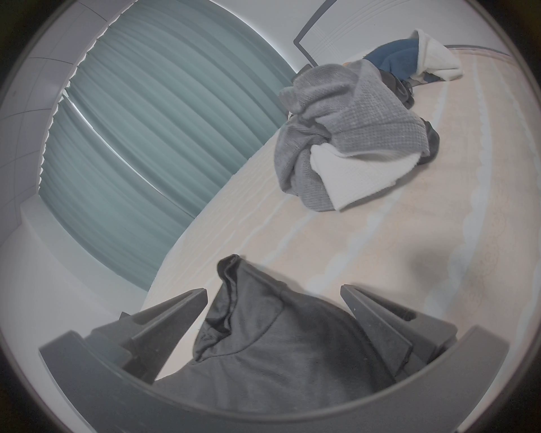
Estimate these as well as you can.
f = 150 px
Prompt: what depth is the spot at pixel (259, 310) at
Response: 5.3 in

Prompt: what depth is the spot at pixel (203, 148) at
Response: 44.8 in

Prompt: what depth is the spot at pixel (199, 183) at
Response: 49.6 in

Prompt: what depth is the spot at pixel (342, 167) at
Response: 5.3 in

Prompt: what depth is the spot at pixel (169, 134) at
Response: 39.6 in

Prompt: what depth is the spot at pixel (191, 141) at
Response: 42.7 in

